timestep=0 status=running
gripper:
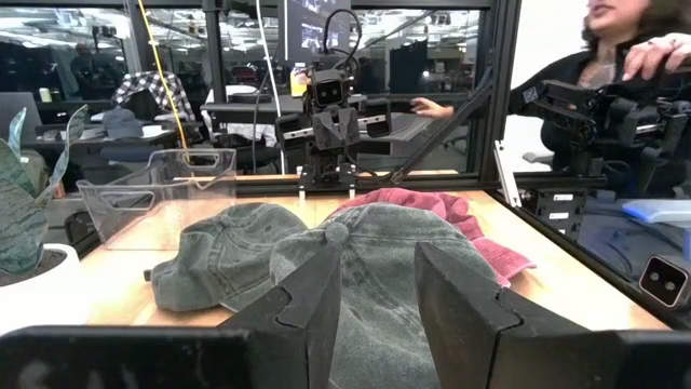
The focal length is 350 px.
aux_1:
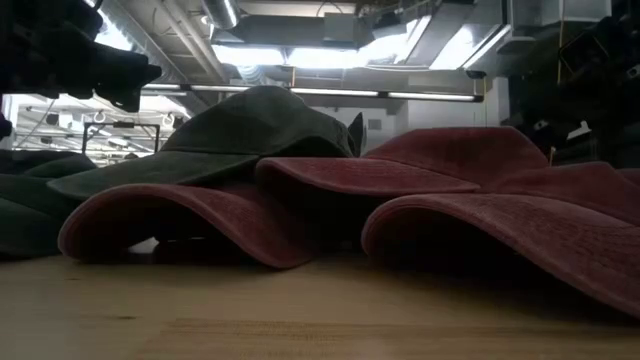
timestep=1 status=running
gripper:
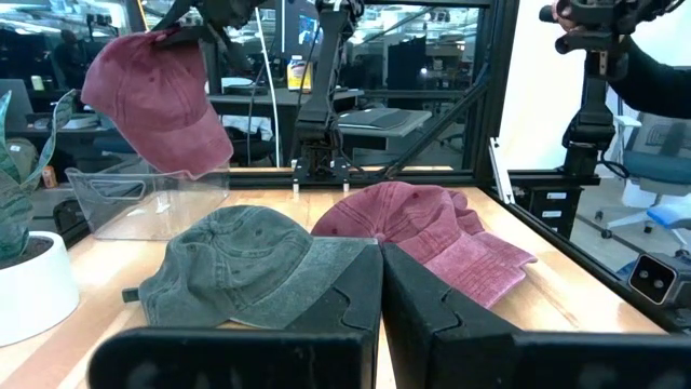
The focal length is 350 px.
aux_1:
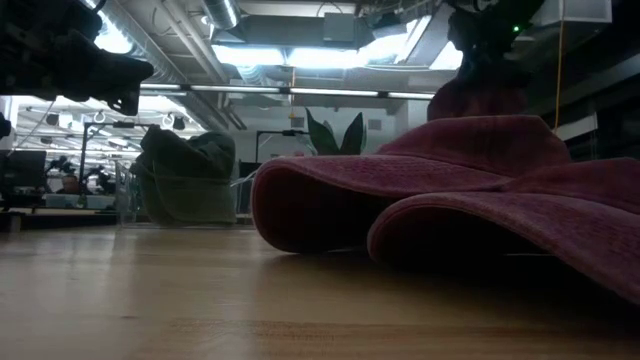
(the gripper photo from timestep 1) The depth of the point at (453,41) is 2480mm.
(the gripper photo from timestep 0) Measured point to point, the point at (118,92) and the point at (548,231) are 3380mm apart.
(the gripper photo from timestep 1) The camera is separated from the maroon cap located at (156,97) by 461mm.
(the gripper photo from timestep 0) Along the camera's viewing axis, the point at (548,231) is 569mm out.
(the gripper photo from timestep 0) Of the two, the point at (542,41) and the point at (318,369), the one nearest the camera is the point at (318,369).
